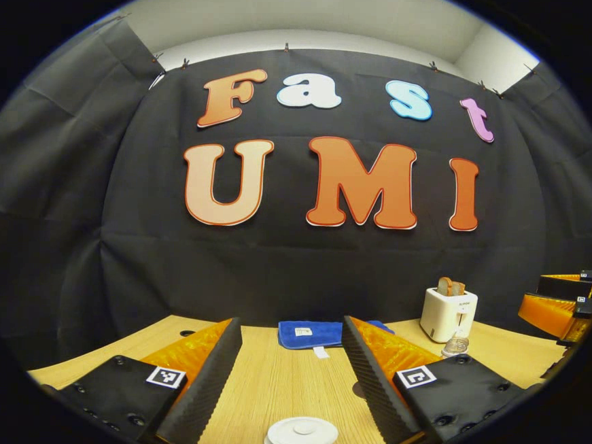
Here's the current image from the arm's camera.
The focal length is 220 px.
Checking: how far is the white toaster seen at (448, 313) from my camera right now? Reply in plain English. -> I'd say 42.5 cm.
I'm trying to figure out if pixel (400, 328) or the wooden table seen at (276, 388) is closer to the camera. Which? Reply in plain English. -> The wooden table seen at (276, 388).
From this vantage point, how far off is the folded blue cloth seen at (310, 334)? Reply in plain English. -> The camera is 56.7 cm from the folded blue cloth seen at (310, 334).
